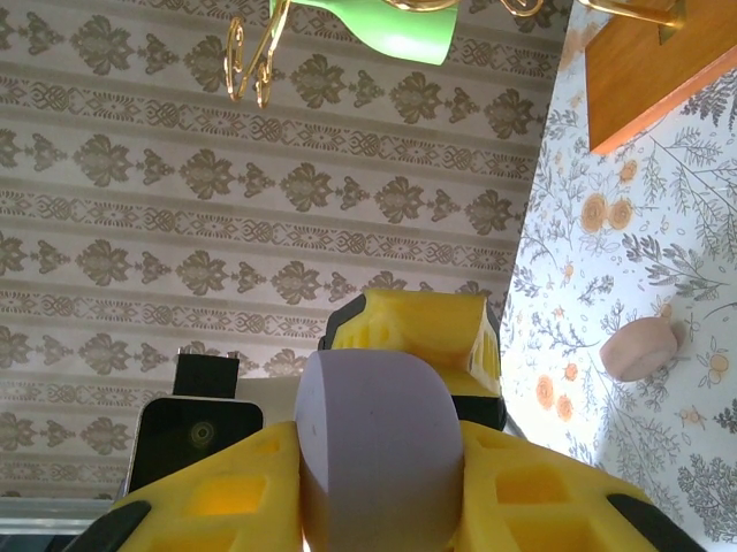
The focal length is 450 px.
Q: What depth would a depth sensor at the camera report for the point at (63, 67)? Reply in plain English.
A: 0.560 metres.
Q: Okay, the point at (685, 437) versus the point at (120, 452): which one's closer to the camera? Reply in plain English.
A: The point at (685, 437) is closest.
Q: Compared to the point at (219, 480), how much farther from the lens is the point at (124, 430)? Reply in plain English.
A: I'd say 0.633 metres.
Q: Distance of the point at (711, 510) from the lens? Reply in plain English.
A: It's roughly 0.293 metres from the lens.
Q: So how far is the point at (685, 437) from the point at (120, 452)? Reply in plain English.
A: Best guess: 0.761 metres.
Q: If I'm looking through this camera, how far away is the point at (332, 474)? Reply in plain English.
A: The camera is 0.069 metres from the point at (332, 474).
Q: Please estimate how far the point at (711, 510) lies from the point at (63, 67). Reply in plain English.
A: 0.787 metres or so.
